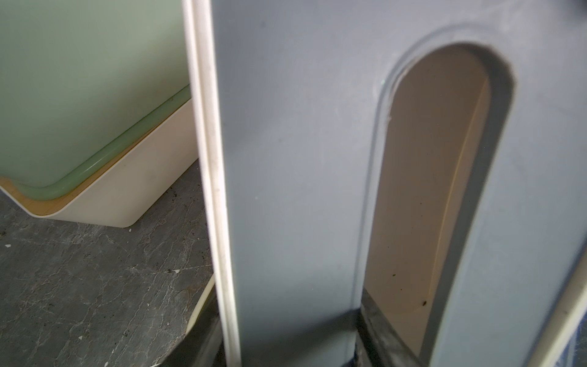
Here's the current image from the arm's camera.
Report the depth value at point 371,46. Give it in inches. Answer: 1.9 inches
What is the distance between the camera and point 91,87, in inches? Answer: 5.0 inches
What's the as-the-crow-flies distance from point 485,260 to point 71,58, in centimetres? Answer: 21.1 centimetres
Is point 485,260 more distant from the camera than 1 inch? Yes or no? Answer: Yes
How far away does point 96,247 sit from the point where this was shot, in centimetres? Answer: 22.0 centimetres
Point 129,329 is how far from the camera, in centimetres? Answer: 20.4 centimetres
